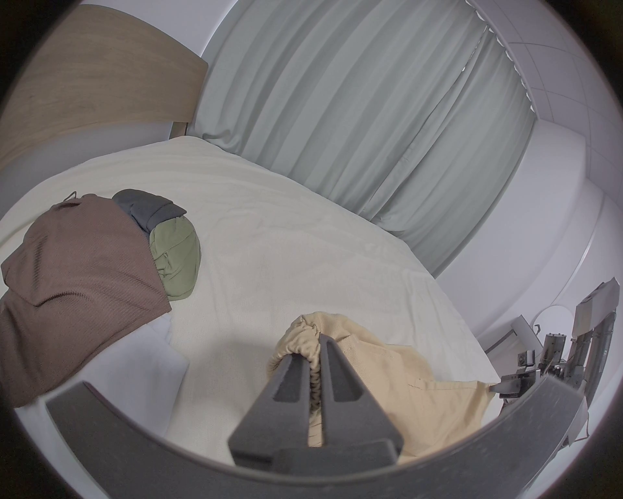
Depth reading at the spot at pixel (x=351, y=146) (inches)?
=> 39.6 inches.
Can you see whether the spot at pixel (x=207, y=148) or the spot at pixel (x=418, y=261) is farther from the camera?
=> The spot at pixel (x=418, y=261).
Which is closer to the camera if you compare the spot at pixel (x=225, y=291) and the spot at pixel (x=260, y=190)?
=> The spot at pixel (x=225, y=291).
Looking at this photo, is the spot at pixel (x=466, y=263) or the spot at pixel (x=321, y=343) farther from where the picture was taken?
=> The spot at pixel (x=466, y=263).
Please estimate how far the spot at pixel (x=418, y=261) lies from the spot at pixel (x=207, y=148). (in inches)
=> 65.4 inches.
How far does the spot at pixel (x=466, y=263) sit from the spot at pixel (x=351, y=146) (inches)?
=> 70.1 inches.
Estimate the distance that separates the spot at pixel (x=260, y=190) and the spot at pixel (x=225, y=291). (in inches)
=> 19.9 inches.
